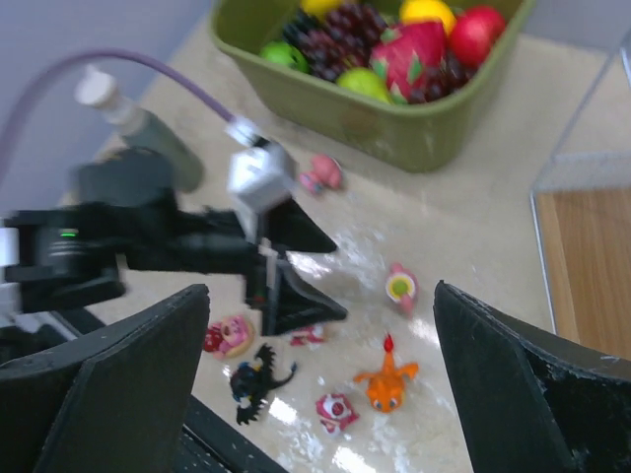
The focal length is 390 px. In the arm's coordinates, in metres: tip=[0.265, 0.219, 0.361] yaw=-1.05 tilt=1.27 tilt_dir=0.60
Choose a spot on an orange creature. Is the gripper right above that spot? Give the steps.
Orange creature: at (386, 384)
Where the gripper would land: (392, 364)
Error right in the picture ≈ -0.004 m
Error up in the picture ≈ -0.024 m
Picture right, in the arm's axes = (cos(yaw), sin(yaw)) = (cos(-1.05), sin(-1.05)) = (0.498, -0.867)
Picture up, in the arm's axes = (-sin(yaw), cos(yaw)) = (0.867, 0.498)
Move = error right * picture right + error up * picture up = -0.004 * (0.498, -0.867) + (-0.024) * (0.867, 0.498) = (-0.023, -0.008) m
New position = tip + move = (0.265, 0.219) + (-0.023, -0.008) = (0.242, 0.211) m
Length of the move = sqrt((-0.023)^2 + (-0.008)^2) = 0.024 m
Lined up (within 0.02 m)? 0.024 >= 0.02, so no
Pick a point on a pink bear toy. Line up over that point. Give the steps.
Pink bear toy: at (325, 174)
Where the gripper would land: (392, 364)
Error right in the picture ≈ -0.074 m
Error up in the picture ≈ 0.256 m
Picture right, in the arm's axes = (cos(yaw), sin(yaw)) = (cos(-1.05), sin(-1.05)) = (0.498, -0.867)
Picture up, in the arm's axes = (-sin(yaw), cos(yaw)) = (0.867, 0.498)
Move = error right * picture right + error up * picture up = -0.074 * (0.498, -0.867) + 0.256 * (0.867, 0.498) = (0.185, 0.192) m
New position = tip + move = (0.265, 0.219) + (0.185, 0.192) = (0.450, 0.411) m
Length of the move = sqrt(0.185^2 + 0.192^2) = 0.267 m
Lined up already (within 0.02 m)? 0.267 >= 0.02, so no
